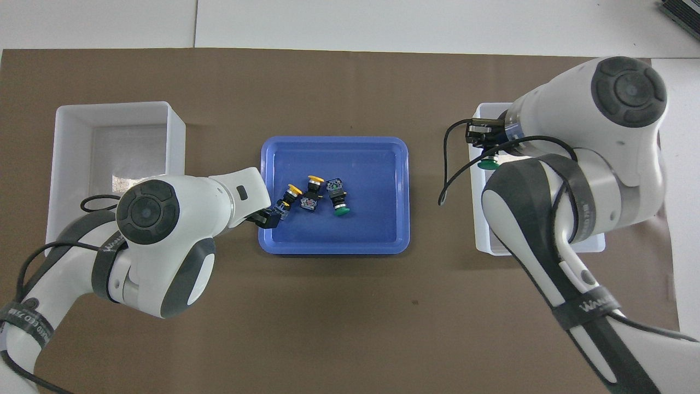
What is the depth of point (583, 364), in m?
0.834
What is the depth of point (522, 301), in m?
0.853
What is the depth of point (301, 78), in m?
0.925
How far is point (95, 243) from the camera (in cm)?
44.9
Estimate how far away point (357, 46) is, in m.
0.935
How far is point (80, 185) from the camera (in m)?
0.856
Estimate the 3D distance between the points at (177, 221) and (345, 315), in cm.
53.0
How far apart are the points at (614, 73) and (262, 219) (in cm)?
52.4
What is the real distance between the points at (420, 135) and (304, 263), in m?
0.409
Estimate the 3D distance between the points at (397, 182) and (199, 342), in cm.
57.1
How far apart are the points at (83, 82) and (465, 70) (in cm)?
94.3
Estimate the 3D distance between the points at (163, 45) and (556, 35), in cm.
98.1
